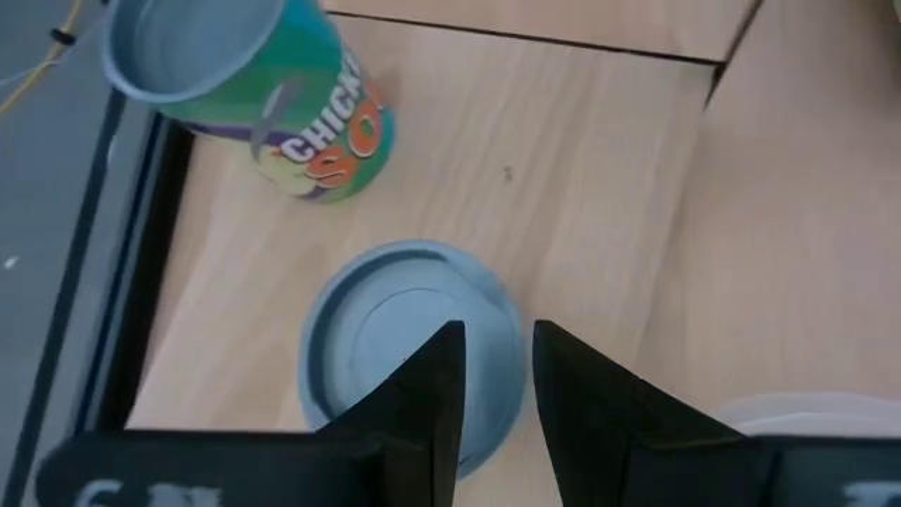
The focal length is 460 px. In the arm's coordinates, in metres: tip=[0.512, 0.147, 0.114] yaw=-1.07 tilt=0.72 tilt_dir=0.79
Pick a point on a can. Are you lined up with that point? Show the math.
Can: pixel (242, 65)
Going straight down, the gripper lands at: (505, 346)
Gap right in the picture ≈ -0.064 m
Gap up in the picture ≈ 0.073 m
Picture right, in the arm's axes = (cos(yaw), sin(yaw)) = (cos(-1.07), sin(-1.07)) = (0.480, -0.877)
Picture up, in the arm's axes = (-sin(yaw), cos(yaw)) = (0.877, 0.480)
Move = gap right * picture right + gap up * picture up = -0.064 * (0.480, -0.877) + 0.073 * (0.877, 0.480) = (0.033, 0.091) m
New position = tip + move = (0.512, 0.147) + (0.033, 0.091) = (0.545, 0.238) m
Distance to move = sqrt(0.033^2 + 0.091^2) = 0.097 m
Lined up (within 0.02 m)? 0.097 >= 0.02, so no
